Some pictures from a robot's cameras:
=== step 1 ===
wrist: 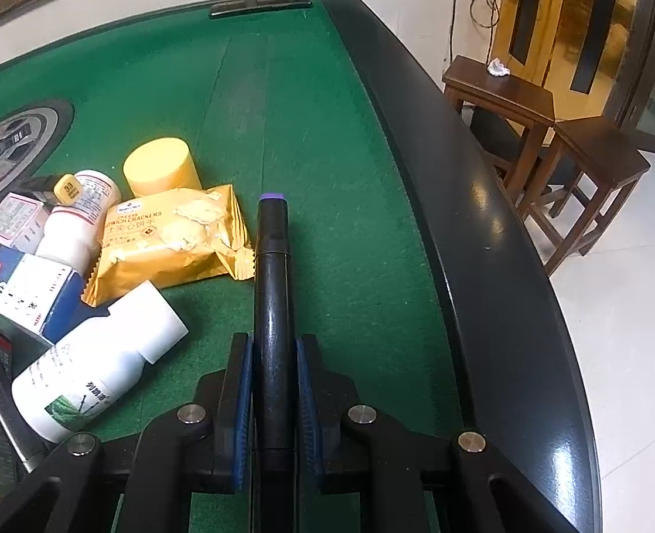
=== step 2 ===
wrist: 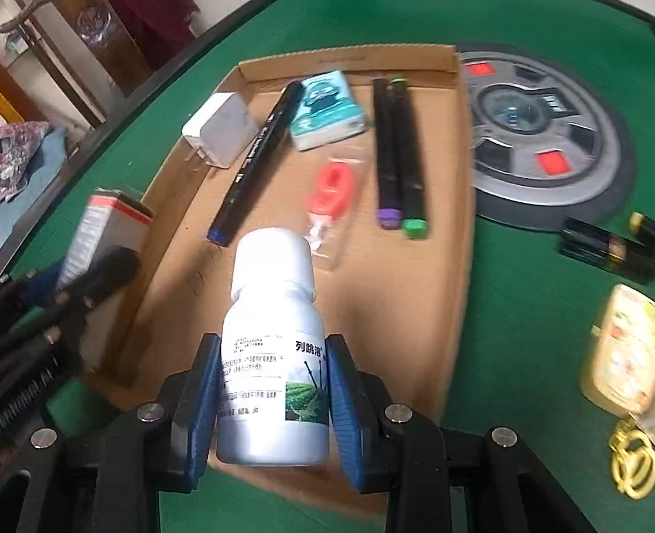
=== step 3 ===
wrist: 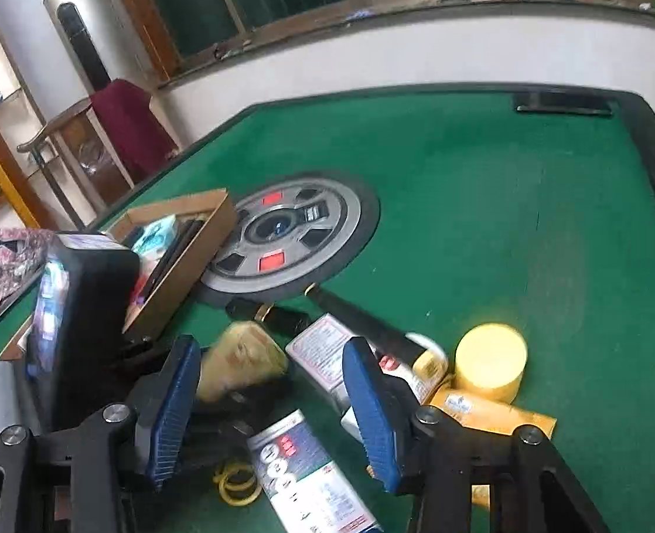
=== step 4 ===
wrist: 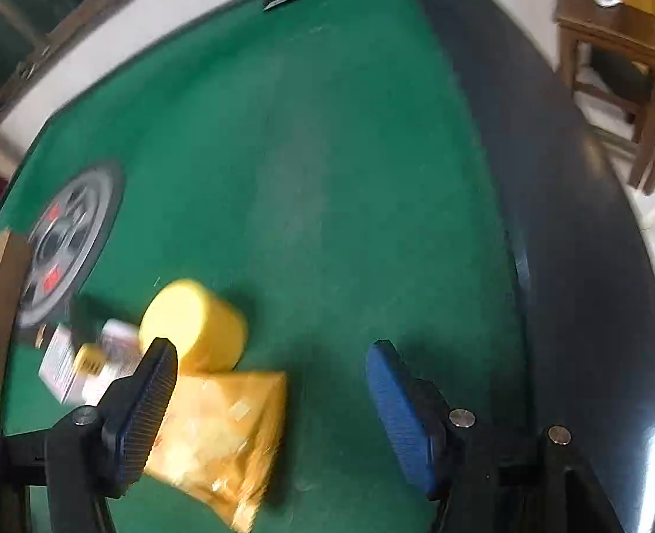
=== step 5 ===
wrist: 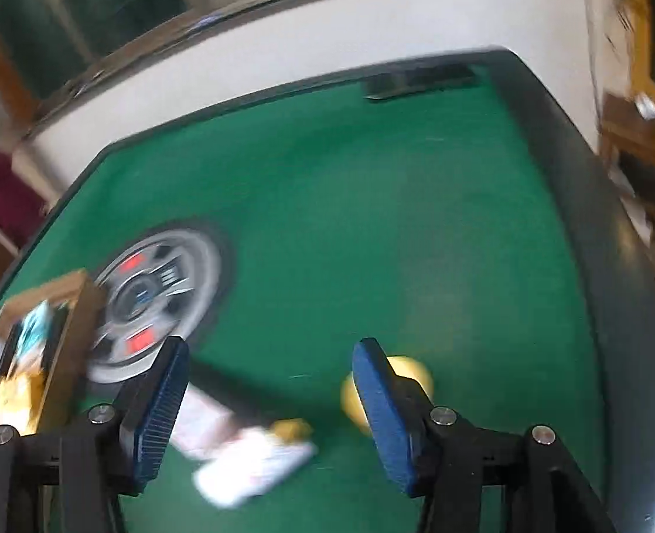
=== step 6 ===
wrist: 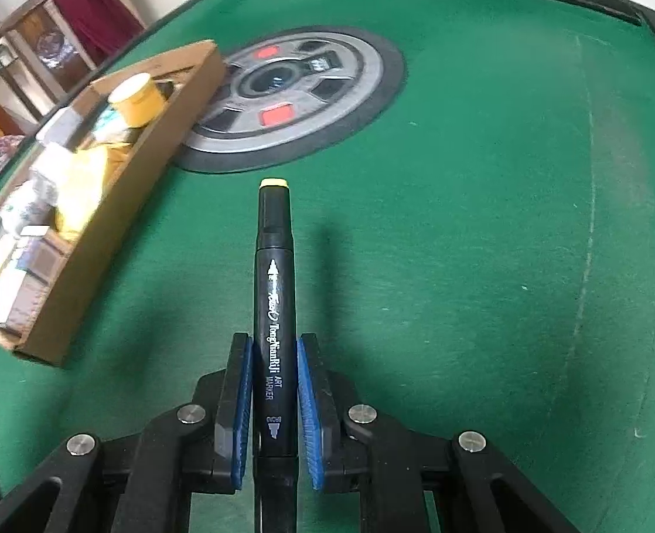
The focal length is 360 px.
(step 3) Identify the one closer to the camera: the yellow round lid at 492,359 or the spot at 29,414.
spot at 29,414
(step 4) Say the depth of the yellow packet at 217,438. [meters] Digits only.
0.121
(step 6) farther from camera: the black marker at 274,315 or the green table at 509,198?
green table
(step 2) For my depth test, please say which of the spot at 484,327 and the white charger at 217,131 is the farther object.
white charger at 217,131
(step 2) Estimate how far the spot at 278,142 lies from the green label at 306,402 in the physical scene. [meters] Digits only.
0.196
